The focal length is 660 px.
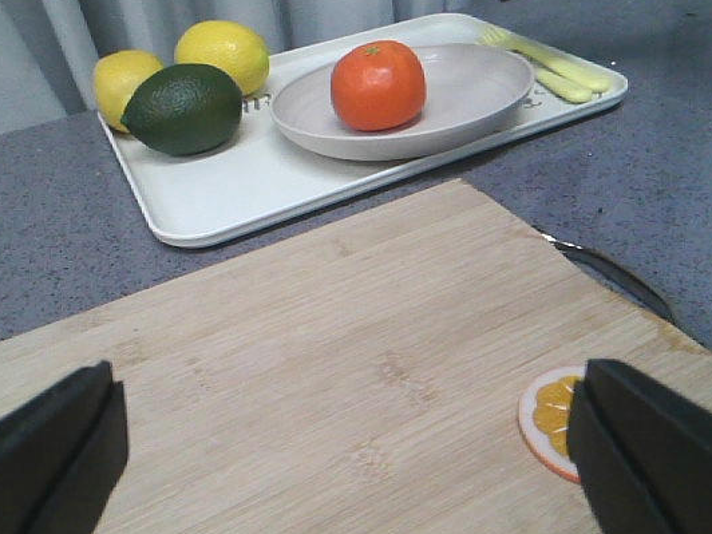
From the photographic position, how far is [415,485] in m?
0.245

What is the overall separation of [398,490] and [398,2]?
1.898 ft

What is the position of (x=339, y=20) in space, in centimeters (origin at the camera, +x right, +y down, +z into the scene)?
(-1.7, -24.6, 65.6)

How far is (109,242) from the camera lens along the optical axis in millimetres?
413

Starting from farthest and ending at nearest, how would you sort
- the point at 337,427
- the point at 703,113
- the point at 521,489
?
the point at 703,113 > the point at 337,427 > the point at 521,489

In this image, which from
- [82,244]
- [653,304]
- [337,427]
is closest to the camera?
[337,427]

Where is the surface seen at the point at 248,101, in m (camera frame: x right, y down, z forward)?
(-0.092, -0.142, 0.562)

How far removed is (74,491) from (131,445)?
0.598 feet

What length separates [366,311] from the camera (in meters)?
0.323

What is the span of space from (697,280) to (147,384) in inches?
10.86

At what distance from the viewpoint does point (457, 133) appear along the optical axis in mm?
424

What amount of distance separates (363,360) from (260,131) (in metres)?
0.276

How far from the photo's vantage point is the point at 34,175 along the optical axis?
0.490 meters

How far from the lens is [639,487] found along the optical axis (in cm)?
9.6

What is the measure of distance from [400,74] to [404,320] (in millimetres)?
210

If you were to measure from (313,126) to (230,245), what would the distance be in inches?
6.20

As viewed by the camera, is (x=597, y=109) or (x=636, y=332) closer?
(x=636, y=332)

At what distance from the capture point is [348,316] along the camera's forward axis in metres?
0.321

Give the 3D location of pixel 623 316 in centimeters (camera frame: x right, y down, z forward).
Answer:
(12.2, 2.3, 30.7)

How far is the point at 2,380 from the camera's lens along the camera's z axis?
303 millimetres

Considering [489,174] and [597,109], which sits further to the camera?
[597,109]

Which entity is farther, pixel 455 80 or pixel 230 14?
pixel 230 14

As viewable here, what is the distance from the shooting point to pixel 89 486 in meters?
0.102
